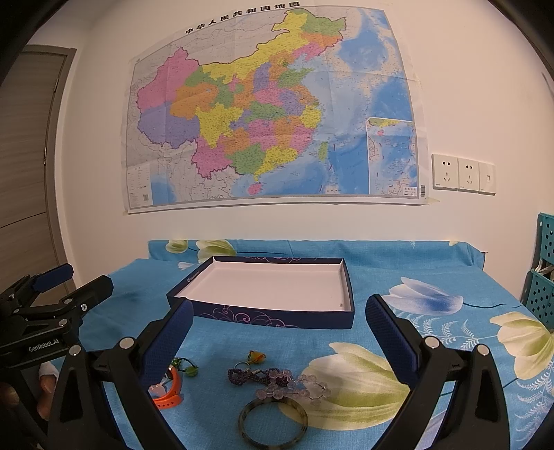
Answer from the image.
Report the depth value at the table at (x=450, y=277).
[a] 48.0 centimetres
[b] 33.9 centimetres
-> b
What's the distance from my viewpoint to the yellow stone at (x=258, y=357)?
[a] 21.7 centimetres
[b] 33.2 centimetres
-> a
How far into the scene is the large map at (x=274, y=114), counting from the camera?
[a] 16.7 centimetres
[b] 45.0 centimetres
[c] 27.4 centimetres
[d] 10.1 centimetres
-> b
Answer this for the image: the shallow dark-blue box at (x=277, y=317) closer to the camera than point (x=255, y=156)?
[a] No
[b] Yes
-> b
